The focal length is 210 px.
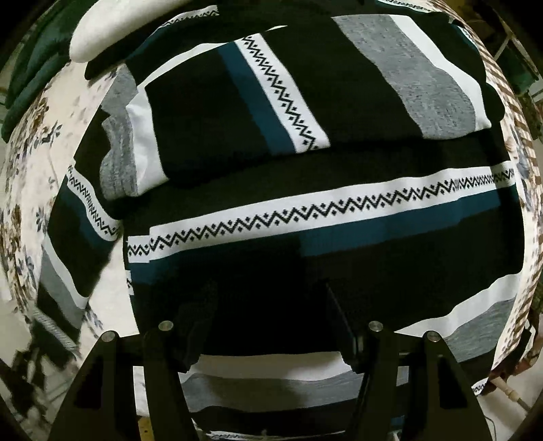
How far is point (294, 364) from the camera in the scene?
0.127 meters

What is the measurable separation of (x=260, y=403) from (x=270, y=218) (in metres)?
0.160

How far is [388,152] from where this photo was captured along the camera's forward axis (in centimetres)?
10.7

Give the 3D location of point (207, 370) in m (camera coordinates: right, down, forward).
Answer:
(-0.051, 0.117, 0.138)

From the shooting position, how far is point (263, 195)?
119 millimetres

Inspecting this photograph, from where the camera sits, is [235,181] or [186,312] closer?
[186,312]

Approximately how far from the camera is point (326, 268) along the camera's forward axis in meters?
0.117

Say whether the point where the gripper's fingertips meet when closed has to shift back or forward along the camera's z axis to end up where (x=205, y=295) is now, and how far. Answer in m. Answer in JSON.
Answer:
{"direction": "back", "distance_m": 0.032}

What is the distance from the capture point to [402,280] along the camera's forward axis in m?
0.110

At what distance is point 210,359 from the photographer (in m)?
0.136

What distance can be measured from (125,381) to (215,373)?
0.357ft

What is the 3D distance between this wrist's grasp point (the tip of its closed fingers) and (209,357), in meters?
0.079

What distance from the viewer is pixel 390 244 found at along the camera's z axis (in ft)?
0.364

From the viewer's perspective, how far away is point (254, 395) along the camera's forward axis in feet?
0.445

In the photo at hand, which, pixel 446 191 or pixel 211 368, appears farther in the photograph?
pixel 211 368

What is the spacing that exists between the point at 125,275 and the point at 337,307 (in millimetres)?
169

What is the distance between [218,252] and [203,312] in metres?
0.047

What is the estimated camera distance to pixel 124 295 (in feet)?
0.491

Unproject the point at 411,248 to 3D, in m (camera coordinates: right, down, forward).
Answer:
(0.089, 0.012, 0.109)

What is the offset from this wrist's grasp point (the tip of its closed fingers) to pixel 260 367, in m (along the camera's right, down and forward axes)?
(-0.008, 0.066, 0.002)

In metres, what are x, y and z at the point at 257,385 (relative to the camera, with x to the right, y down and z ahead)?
(-0.010, 0.126, 0.134)

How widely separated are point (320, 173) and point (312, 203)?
0.059ft

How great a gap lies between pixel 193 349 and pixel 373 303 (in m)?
0.106

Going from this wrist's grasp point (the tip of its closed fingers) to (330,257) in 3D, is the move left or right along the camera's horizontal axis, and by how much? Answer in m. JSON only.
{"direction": "right", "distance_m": 0.034}

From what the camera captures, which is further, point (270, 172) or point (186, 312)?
point (270, 172)
